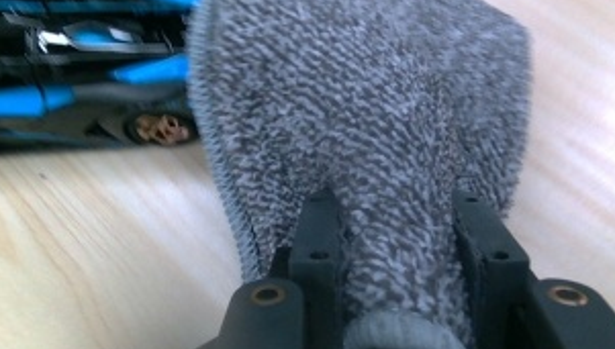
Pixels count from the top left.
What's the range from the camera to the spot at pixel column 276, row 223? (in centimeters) 10.1 centimetres or so.
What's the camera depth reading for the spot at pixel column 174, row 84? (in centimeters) It's roughly 14.7 centimetres from the lens.
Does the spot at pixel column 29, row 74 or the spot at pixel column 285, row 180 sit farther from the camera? Probably the spot at pixel column 29, row 74.
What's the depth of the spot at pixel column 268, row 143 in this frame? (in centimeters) Somewhere near 10.1 centimetres.
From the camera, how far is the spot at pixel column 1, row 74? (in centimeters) Roughly 14.9 centimetres from the viewpoint.
